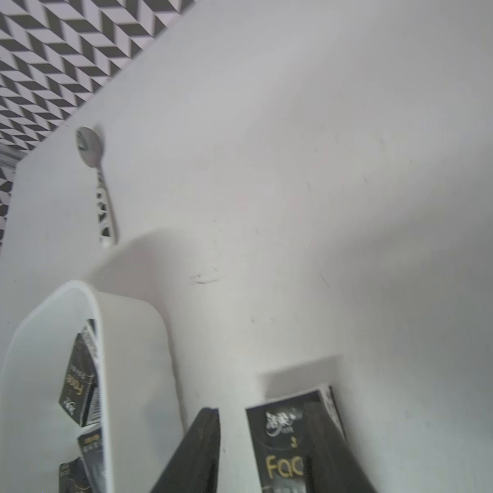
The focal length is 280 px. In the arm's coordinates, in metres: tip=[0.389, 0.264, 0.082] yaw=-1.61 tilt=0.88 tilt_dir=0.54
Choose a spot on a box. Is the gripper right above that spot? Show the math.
Box: at (273, 418)
Where the gripper would land: (315, 381)
Gap right in the picture ≈ -0.015 m
Gap up in the picture ≈ -0.015 m
Picture right, in the arm's axes = (cos(yaw), sin(yaw)) = (cos(-1.61), sin(-1.61)) = (-0.039, -0.999)
Picture up, in the arm's axes = (-sin(yaw), cos(yaw)) = (0.999, -0.039)
Move = gap right * picture right + gap up * picture up = -0.015 * (-0.039, -0.999) + (-0.015) * (0.999, -0.039) = (-0.014, 0.016) m
New position = tip + move = (0.389, 0.264) + (-0.014, 0.016) = (0.375, 0.280) m
Distance to move = sqrt((-0.014)^2 + 0.016^2) = 0.021 m
Lined up (within 0.02 m)? 0.021 >= 0.02, so no
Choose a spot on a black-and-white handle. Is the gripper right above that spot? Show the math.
Black-and-white handle: at (103, 204)
Where the gripper would land: (315, 381)
Gap right in the picture ≈ -0.217 m
Gap up in the picture ≈ 0.145 m
Picture right, in the arm's axes = (cos(yaw), sin(yaw)) = (cos(-1.61), sin(-1.61)) = (-0.039, -0.999)
Picture up, in the arm's axes = (-sin(yaw), cos(yaw)) = (0.999, -0.039)
Move = gap right * picture right + gap up * picture up = -0.217 * (-0.039, -0.999) + 0.145 * (0.999, -0.039) = (0.153, 0.211) m
New position = tip + move = (0.389, 0.264) + (0.153, 0.211) = (0.542, 0.475) m
Distance to move = sqrt(0.153^2 + 0.211^2) = 0.261 m
Lined up (within 0.02 m)? 0.261 >= 0.02, so no
